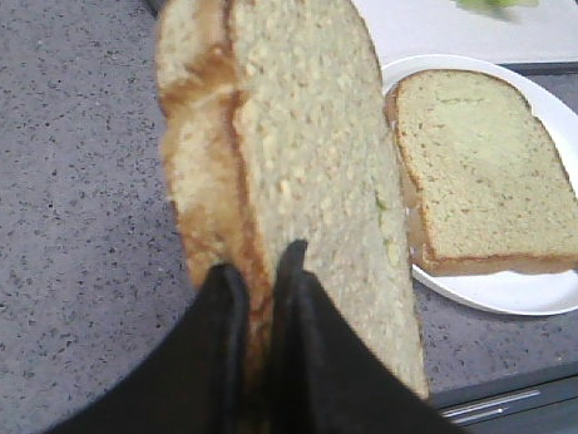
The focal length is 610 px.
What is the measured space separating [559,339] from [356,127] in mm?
241

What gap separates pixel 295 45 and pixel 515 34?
0.39 metres

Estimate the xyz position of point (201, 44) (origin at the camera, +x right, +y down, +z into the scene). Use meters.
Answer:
(-0.017, -0.034, 0.118)

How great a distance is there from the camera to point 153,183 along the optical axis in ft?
1.10

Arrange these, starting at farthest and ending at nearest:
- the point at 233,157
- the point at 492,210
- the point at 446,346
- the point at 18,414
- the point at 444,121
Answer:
1. the point at 444,121
2. the point at 492,210
3. the point at 446,346
4. the point at 18,414
5. the point at 233,157

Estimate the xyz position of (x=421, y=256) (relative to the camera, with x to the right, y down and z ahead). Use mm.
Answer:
(70, 21, 331)

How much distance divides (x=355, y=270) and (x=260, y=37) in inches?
2.48

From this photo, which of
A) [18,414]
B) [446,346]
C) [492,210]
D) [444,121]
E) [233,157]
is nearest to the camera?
[233,157]

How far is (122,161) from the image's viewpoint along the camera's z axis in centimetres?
33.8

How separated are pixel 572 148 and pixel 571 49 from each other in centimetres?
10.8

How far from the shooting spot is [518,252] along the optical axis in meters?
0.34

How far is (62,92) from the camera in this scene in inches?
13.80

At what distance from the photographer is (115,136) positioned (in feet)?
1.13

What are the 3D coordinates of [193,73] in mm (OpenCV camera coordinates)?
(-19, -28, 119)

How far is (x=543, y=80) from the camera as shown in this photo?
1.505 ft

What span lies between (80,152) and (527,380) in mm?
266

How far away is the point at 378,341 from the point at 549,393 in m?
0.21

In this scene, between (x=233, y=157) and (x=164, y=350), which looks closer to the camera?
(x=164, y=350)

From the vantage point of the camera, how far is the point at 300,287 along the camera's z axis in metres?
0.11

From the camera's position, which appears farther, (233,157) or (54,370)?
(54,370)

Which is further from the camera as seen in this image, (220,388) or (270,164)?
(270,164)

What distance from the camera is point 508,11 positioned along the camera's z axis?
0.48m

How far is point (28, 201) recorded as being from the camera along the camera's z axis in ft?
1.02
